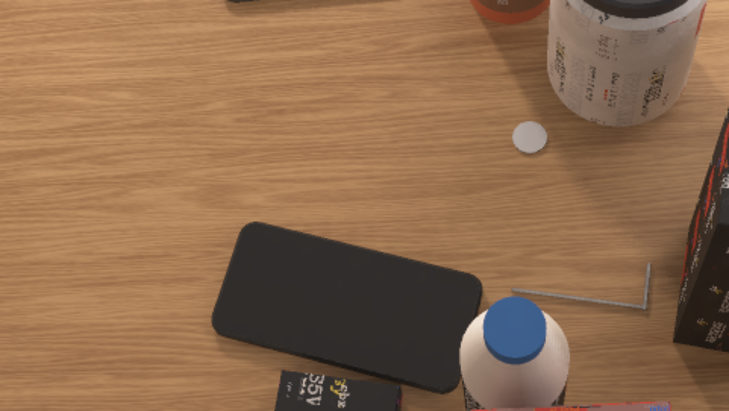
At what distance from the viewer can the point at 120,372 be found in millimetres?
882

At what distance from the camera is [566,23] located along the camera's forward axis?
81.8 cm

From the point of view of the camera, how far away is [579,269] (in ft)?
2.882

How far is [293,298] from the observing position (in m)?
0.880

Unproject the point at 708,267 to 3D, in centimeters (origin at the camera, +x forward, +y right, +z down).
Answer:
(72.6, 17.1, 3.1)

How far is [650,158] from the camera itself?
899 mm

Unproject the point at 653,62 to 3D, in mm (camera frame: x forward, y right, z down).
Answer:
(823, 164, -81)

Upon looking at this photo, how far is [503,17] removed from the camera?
93.4 cm

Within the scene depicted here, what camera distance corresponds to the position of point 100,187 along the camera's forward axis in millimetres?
927

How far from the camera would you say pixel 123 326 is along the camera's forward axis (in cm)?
89.2

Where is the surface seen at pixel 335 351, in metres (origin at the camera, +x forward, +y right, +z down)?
(0.866, -0.017, 0.086)

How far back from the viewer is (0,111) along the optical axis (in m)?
0.954
